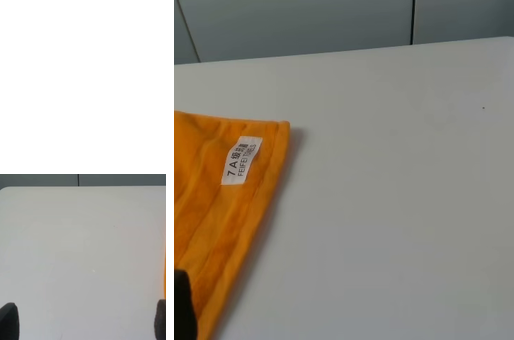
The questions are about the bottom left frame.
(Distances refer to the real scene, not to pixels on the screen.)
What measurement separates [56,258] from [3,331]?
1.259 ft

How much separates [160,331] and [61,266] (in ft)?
1.187

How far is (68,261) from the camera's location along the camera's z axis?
0.468 m

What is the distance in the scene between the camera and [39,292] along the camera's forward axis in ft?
1.368

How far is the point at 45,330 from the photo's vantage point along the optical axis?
14.46 inches

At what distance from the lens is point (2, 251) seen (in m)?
0.486

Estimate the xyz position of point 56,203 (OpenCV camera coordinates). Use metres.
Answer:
(-0.077, -0.153, 0.602)

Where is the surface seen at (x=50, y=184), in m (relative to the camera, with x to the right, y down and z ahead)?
(-0.119, -0.269, 0.781)

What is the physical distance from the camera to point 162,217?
55.8 cm

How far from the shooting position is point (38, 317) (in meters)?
0.383

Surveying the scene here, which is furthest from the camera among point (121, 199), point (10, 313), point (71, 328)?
point (121, 199)

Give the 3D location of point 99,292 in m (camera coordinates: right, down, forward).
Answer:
(0.032, 0.069, 0.417)

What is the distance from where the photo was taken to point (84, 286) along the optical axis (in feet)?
1.391

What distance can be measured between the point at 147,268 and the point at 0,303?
30.6 cm

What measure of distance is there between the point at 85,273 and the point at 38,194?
0.321 metres

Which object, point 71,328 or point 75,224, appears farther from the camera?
point 75,224

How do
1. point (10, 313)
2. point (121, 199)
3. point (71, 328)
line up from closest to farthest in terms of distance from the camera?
point (10, 313) → point (71, 328) → point (121, 199)

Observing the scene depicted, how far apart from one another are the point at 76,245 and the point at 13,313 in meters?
0.399

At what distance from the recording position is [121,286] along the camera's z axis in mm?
426

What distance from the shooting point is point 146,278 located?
0.437 metres

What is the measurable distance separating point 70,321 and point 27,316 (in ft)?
0.262

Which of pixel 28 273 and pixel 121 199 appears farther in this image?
pixel 121 199

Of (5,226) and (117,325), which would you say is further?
(5,226)
